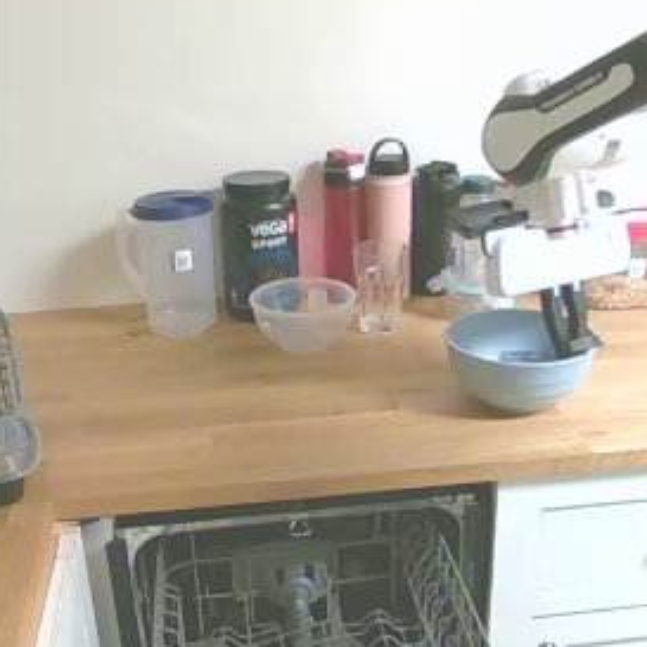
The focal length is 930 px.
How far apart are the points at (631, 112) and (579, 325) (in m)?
0.338
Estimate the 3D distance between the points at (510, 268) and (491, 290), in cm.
3.4
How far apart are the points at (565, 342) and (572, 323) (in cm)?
3.0
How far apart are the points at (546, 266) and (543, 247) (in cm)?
2.3
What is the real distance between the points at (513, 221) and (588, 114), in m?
0.230
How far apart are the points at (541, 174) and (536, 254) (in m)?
0.150
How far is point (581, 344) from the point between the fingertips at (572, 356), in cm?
2.0
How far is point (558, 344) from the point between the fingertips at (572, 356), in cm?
2.4
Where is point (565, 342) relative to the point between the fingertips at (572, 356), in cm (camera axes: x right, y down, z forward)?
-1.5, -1.8, -1.8
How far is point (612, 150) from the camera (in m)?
1.027
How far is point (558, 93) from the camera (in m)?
0.940
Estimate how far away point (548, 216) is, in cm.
111.5
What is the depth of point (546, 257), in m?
1.134
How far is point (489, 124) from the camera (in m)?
1.027
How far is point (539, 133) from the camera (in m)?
0.971
